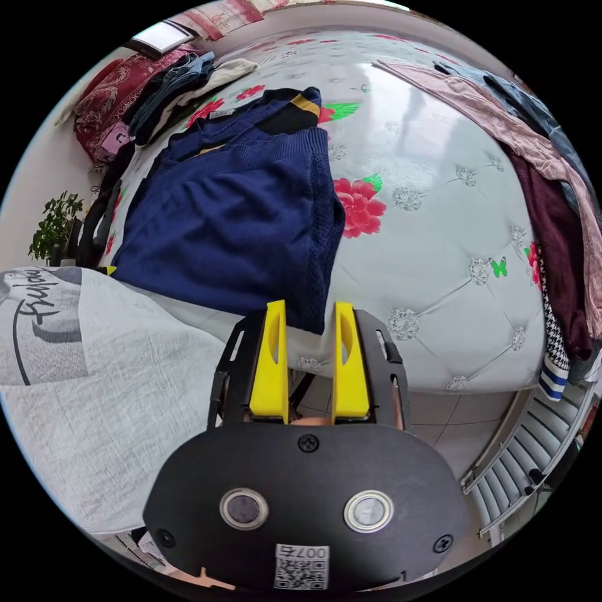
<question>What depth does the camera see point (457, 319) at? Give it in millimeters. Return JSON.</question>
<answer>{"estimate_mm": 155}</answer>
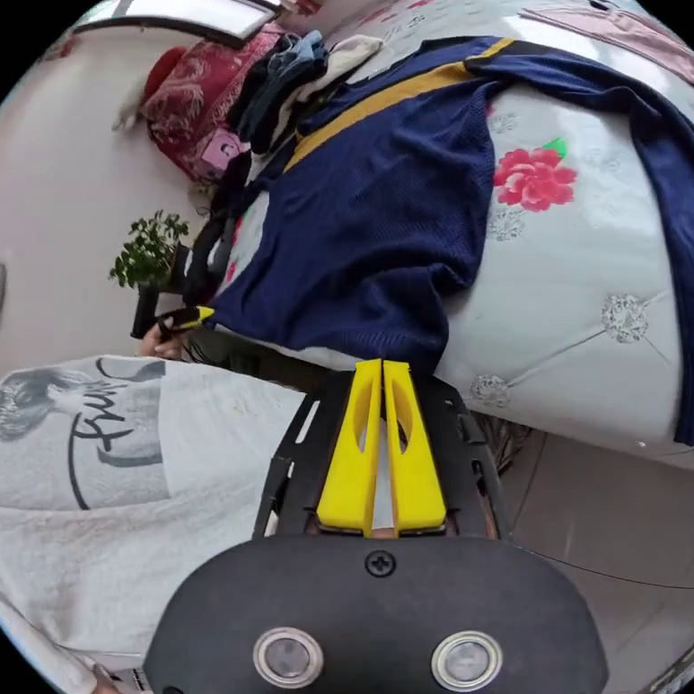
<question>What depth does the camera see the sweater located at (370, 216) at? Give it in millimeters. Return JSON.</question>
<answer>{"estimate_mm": 293}</answer>
